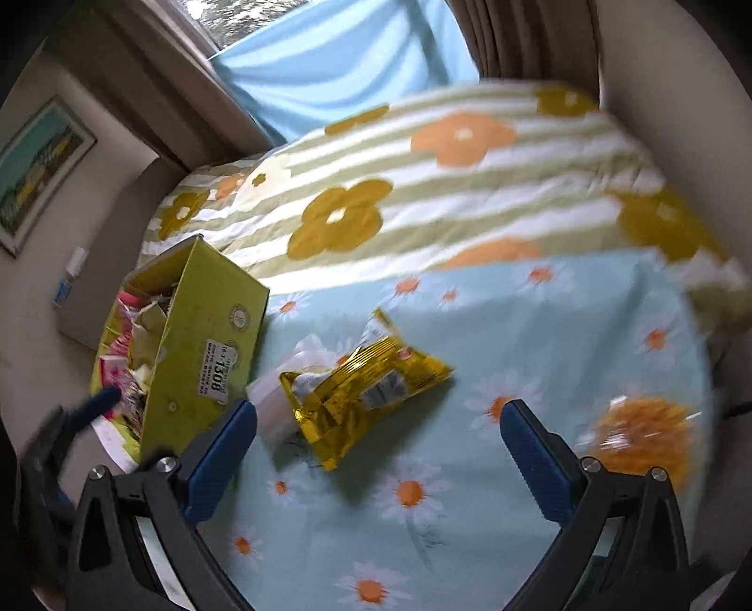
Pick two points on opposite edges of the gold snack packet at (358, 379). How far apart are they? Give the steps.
Physical size ≈ 9.7 cm
Edge pixels: (300, 427), (405, 343)
Apparent size = sqrt((405 - 300)^2 + (427 - 343)^2) = 134 px
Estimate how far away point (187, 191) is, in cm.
103.1
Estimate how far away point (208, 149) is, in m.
1.112
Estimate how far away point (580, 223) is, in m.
0.344
